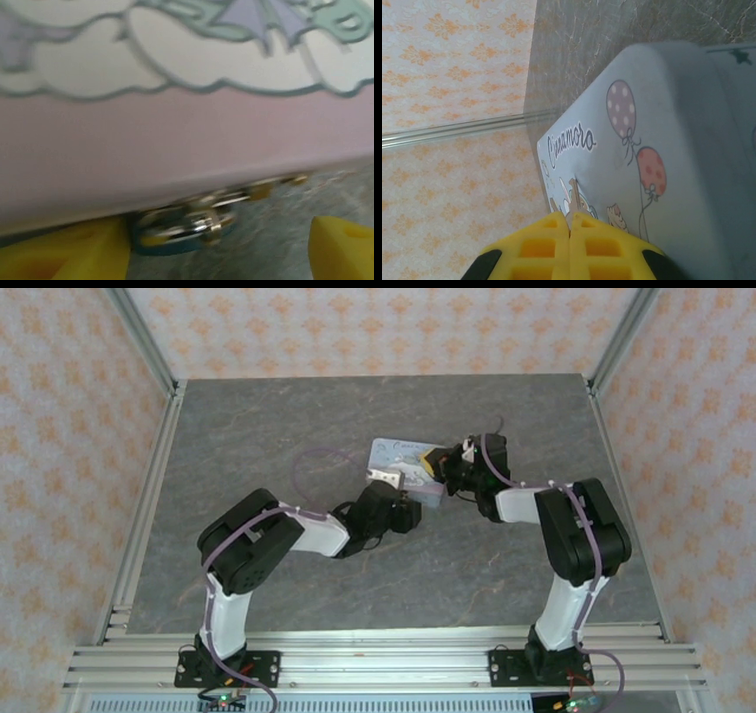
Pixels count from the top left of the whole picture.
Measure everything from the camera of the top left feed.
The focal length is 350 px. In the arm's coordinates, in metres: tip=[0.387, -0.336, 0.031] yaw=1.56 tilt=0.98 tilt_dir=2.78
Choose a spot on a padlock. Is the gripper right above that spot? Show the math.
Padlock: pixel (182, 226)
Where the gripper would land: (218, 232)
Gap right in the picture ≈ -0.013 m
Gap up in the picture ≈ 0.000 m
Picture right, in the arm's axes = (cos(yaw), sin(yaw)) = (cos(1.56), sin(1.56)) = (0.011, 1.000)
Picture up, in the arm's axes = (-sin(yaw), cos(yaw)) = (-1.000, 0.011)
Move = gap right × picture right + gap up × picture up = -0.013 × (0.011, 1.000) + 0.000 × (-1.000, 0.011) = (0.000, -0.013) m
New position = tip + move = (0.387, -0.336) + (0.000, -0.013) = (0.387, -0.349) m
Distance to move = √(0.000² + (-0.013)²) = 0.013 m
Lined up (within 0.02 m)? 0.013 < 0.02, so yes
